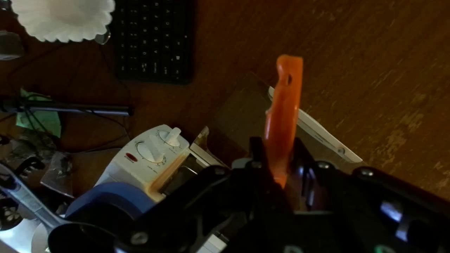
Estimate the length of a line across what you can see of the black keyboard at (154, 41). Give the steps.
Real span ~ 13.5 cm
Edges: (114, 41), (192, 41)
Span in pixels = 192 - 114 = 78 px
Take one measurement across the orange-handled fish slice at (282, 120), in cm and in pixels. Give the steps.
Real span ~ 1.7 cm
Edges: (266, 118), (296, 122)
Span in pixels = sqrt((296 - 266)**2 + (122 - 118)**2) = 30 px
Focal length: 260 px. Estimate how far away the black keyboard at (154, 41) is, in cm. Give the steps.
Depth = focal length * real span / span in pixels = 260 * 13.5 / 78 = 45.0 cm
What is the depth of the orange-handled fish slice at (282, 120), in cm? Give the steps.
Depth = focal length * real span / span in pixels = 260 * 1.7 / 30 = 14.7 cm
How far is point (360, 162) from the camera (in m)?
0.461
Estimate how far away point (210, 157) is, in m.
0.480
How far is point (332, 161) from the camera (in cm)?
46.0
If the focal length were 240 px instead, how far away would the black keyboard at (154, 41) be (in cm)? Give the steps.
Depth = focal length * real span / span in pixels = 240 * 13.5 / 78 = 41.5 cm
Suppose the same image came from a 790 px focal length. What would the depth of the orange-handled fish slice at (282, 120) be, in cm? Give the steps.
Depth = focal length * real span / span in pixels = 790 * 1.7 / 30 = 44.8 cm
